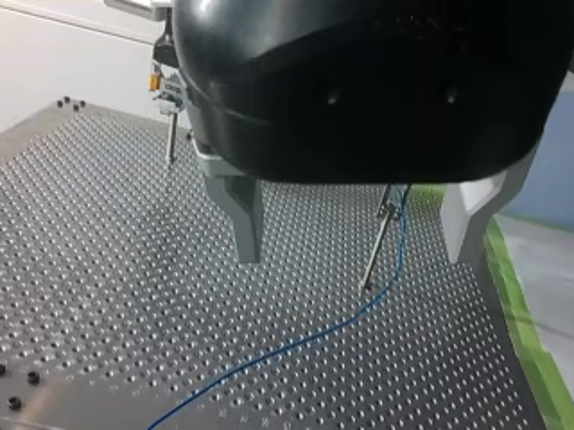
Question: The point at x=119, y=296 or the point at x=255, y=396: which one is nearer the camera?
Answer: the point at x=255, y=396

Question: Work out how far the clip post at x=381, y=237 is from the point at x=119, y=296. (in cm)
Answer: 32.2 centimeters

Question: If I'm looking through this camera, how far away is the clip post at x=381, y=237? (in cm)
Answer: 69.1 centimeters

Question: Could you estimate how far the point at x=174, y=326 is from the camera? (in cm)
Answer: 58.0 centimeters

